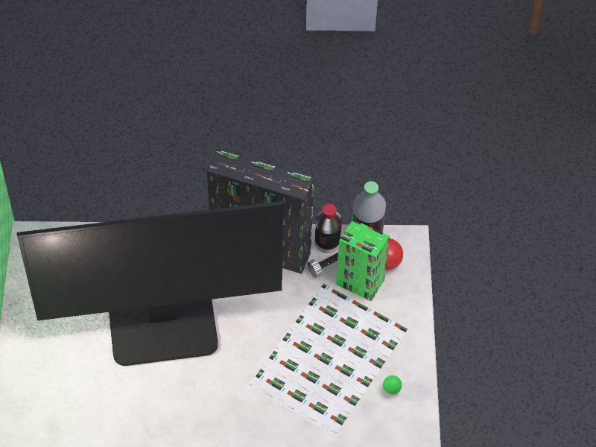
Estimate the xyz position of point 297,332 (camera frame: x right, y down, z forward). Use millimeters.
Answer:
(-1, 231, 3260)

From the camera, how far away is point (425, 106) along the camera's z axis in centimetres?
445.8

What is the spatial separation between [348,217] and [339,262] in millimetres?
988

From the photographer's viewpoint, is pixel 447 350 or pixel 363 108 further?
pixel 363 108

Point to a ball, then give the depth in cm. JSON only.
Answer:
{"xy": [392, 384], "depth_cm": 315.1}

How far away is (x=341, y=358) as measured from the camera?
3.23 m

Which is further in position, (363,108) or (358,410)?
(363,108)

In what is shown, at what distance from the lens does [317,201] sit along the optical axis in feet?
13.98

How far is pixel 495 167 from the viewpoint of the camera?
4.34 m

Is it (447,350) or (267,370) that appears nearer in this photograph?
(267,370)

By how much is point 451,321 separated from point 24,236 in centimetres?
148.4

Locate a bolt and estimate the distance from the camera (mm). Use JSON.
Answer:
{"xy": [318, 267], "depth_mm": 3312}

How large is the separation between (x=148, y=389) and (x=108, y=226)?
42.5 centimetres

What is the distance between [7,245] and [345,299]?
741 millimetres

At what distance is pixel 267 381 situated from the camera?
3.19m

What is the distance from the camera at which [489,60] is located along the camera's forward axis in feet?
14.96

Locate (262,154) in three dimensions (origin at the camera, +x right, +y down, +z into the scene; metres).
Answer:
(-0.100, -0.194, 4.350)

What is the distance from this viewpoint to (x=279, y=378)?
10.492ft

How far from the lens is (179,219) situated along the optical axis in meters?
2.94
